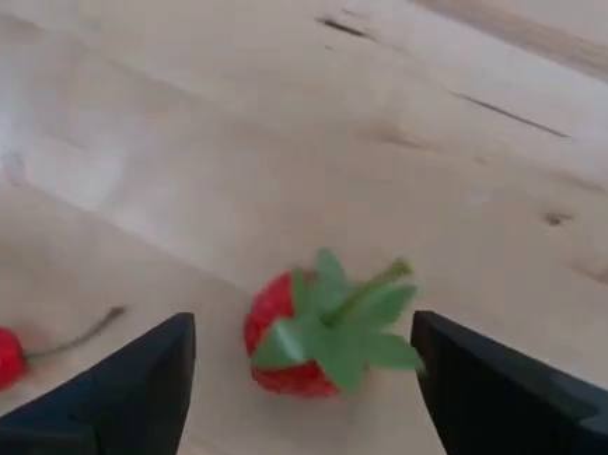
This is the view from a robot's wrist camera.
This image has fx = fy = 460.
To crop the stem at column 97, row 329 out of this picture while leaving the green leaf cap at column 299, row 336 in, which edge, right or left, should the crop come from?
Left
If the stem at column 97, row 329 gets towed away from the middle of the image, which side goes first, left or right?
Left
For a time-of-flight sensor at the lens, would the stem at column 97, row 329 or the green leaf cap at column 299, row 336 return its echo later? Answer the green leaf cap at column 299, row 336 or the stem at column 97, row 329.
The stem
